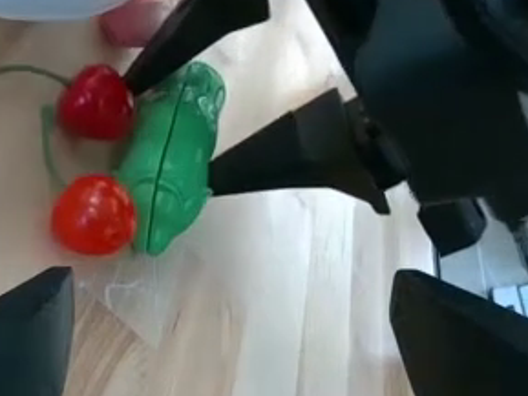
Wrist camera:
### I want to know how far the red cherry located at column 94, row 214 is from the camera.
About 17.4cm.

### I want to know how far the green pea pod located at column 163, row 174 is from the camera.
About 19.8cm.

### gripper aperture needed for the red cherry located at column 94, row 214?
It's about 2.5cm across.

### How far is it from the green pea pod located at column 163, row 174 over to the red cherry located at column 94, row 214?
Roughly 3.3cm.

